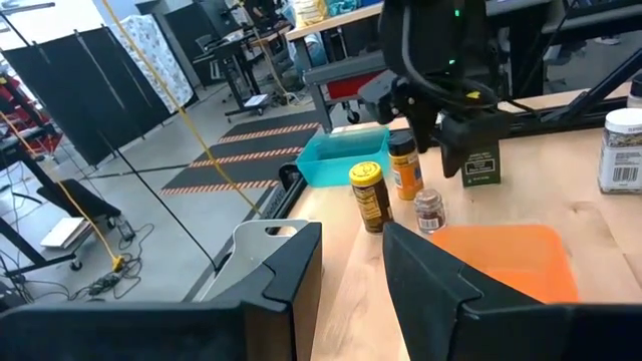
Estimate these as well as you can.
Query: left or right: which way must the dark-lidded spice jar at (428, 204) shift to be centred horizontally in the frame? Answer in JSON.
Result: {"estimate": "left"}
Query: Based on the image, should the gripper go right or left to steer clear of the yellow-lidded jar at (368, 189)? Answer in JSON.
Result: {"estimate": "left"}
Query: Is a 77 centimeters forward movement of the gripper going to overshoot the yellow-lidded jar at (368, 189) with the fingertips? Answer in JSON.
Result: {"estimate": true}
